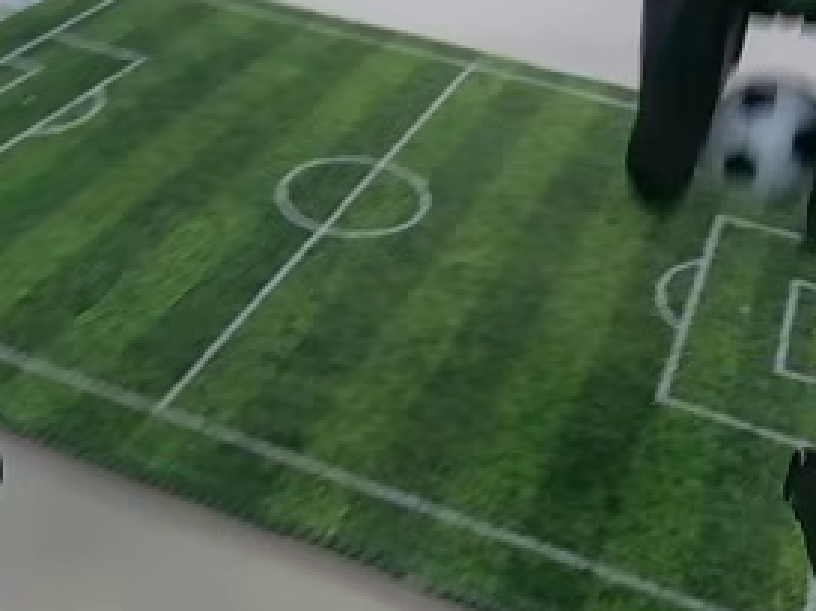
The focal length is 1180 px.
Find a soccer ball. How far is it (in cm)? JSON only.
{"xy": [766, 138], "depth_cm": 20.9}
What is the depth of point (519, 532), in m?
0.18
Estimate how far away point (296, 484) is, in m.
0.19
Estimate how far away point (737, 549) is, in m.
0.18
